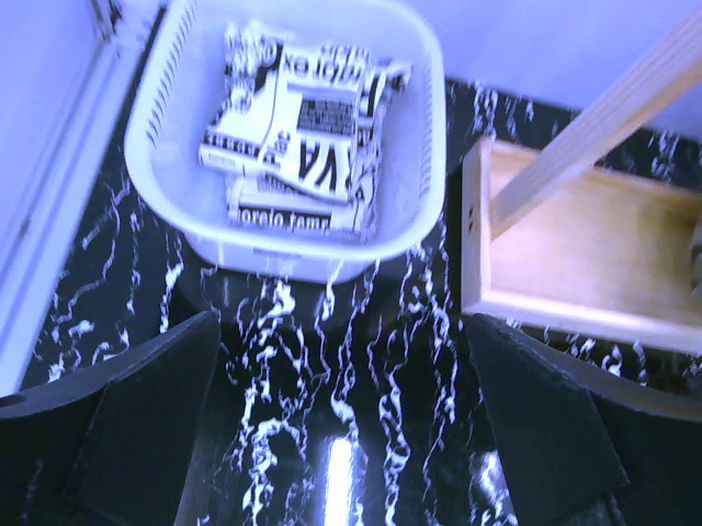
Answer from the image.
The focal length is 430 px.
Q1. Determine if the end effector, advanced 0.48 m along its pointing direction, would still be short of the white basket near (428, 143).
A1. Nope.

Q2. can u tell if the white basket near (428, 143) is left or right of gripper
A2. To bring the tool in line with the white basket near (428, 143), nudge it right.

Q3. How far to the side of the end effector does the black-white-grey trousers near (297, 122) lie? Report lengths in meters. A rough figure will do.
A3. Relative to the jaws, the side-to-side position of the black-white-grey trousers near (297, 122) is 0.07 m left.

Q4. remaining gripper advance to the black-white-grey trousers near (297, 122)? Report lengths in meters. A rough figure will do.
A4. Measured along the approach axis, the fingertips are short of the black-white-grey trousers near (297, 122) by 0.38 m.

